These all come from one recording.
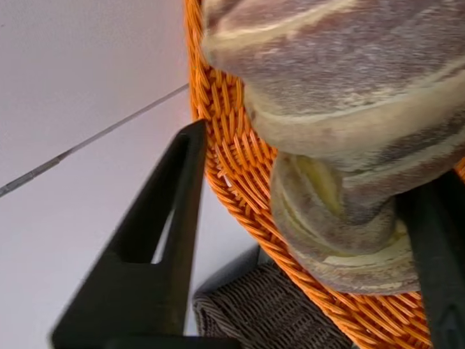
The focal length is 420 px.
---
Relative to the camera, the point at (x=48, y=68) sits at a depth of 0.16 m.
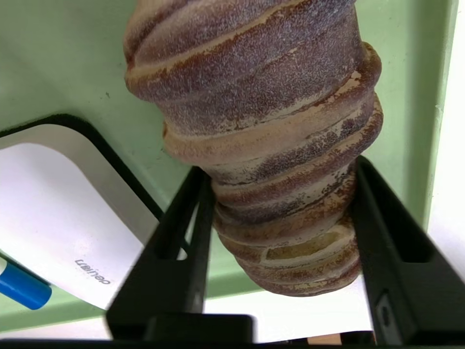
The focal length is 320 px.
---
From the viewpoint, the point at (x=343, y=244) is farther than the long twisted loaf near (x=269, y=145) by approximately 0.03 m.
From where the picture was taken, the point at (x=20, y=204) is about 0.12 m away.
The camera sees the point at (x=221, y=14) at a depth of 0.07 m.
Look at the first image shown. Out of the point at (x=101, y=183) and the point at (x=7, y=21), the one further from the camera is the point at (x=101, y=183).
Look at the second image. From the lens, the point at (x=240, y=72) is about 0.07 m away.
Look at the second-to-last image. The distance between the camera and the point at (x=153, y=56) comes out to 0.19 m.
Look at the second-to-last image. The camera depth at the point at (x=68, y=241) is 0.25 m.
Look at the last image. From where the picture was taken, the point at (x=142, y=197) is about 0.16 m away.
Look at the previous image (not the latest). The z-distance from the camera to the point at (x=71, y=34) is 0.16 m.
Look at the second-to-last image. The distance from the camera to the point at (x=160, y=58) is 0.19 m.
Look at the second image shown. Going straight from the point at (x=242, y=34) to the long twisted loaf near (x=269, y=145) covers 0.03 m.
